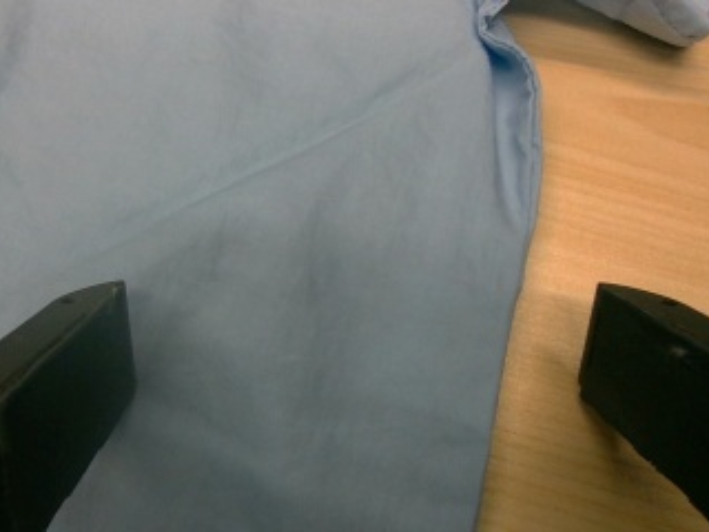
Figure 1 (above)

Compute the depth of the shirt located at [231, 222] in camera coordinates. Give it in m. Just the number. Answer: 0.113
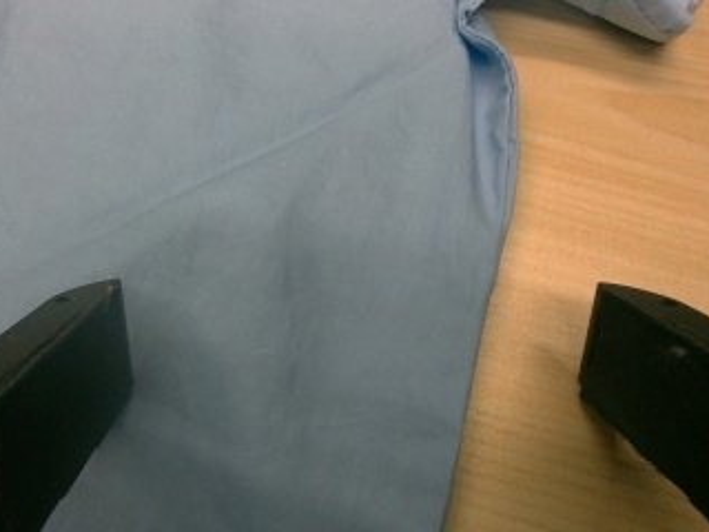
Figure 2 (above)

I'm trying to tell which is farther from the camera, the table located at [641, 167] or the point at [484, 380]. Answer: table located at [641, 167]
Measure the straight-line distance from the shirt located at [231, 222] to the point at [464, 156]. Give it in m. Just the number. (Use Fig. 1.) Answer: 0.060
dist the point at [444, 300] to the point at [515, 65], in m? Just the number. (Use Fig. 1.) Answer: 0.072
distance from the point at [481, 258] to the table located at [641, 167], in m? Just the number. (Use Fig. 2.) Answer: 0.054
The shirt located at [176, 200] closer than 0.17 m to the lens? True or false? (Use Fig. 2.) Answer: True.
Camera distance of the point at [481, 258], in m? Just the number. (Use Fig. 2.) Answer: 0.111
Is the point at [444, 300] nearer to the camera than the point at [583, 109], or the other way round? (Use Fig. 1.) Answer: point at [444, 300]
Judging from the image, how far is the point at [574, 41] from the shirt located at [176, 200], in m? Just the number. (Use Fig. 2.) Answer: 0.126
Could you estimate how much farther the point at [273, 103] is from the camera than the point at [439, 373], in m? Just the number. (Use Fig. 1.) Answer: 0.032
